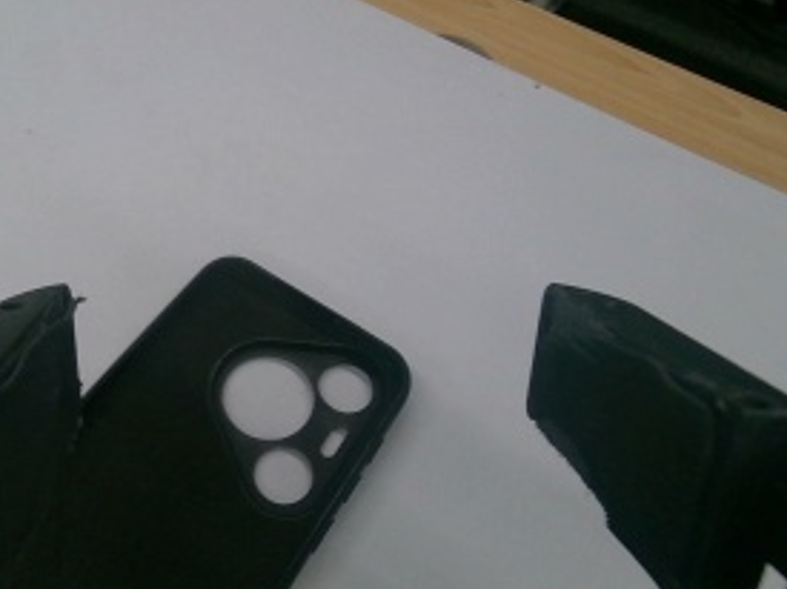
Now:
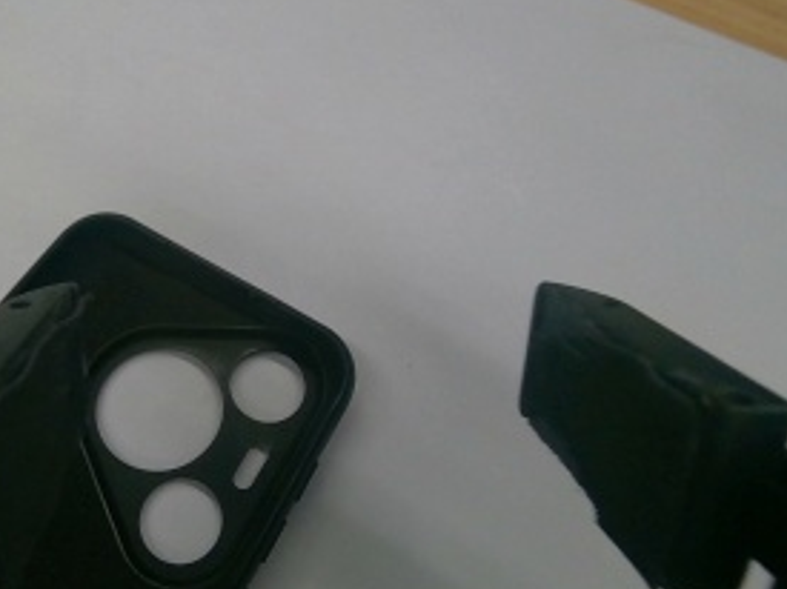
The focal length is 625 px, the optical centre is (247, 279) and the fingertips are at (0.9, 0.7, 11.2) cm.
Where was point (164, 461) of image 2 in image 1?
[272, 434]
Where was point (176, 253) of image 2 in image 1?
[282, 287]
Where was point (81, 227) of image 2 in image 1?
[215, 266]
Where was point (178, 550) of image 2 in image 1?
[282, 494]
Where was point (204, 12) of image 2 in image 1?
[295, 115]
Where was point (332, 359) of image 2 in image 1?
[394, 372]
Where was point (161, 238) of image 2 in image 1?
[272, 276]
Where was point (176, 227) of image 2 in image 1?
[279, 270]
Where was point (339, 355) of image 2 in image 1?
[399, 369]
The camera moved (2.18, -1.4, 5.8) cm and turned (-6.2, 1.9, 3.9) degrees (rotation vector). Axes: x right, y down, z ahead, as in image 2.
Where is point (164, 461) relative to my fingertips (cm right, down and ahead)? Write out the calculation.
In image 1: (272, 434)
Lens distortion: small
Without the rotation = (272, 434) rotated by (6.2, -1.9, -3.9) degrees = (259, 362)
Disparity in y = 362 - 461 = -99 px
Pixels from centre = 362 - 279 = 83 px
Depth = (focal length × move down - pixels from centre × move ahead) / disparity = (625 × (-1.4) - 83 × 5.8) / (-99) = (-875 - 481.4) / (-99) = -1356.4 / (-99) = 13.7 cm
Right of the camera = (x - centre x) × depth / focal length = (164 - 247) × 13.7 / 625 = -1.8 cm
Down from the camera = (y - centre y) × depth / focal length = (461 - 279) × 13.7 / 625 = 4.0 cm
Offset = (right, down, depth) - fingertips = (-1.8, 4.0, 13.7) - (0.9, 0.7, 11.2) = (-2.7, 3.3, 2.5) cm
Would the fingertips close on that exact spot? no
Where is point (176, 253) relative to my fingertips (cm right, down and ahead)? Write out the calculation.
In image 1: (282, 287)
Lens distortion: small
Without the rotation = (282, 287) rotated by (6.2, -1.9, -3.9) degrees = (260, 218)
Disparity in x = 260 - 176 = 84 px
Pixels from centre = 260 - 247 = 13 px
Depth = (focal length × move right - pixels from centre × move ahead) / disparity = (625 × 2.18 - 13 × 5.8) / 84 = (1362.5 - 75.4) / 84 = 1287.1 / 84 = 15.3 cm
Right of the camera = (x - centre x) × depth / focal length = (176 - 247) × 15.3 / 625 = -1.7 cm
Down from the camera = (y - centre y) × depth / focal length = (253 - 279) × 15.3 / 625 = -0.6 cm
Offset = (right, down, depth) - fingertips = (-1.7, -0.6, 15.3) - (0.9, 0.7, 11.2) = (-2.6, -1.3, 4.1) cm
Would the fingertips close on that exact spot? no
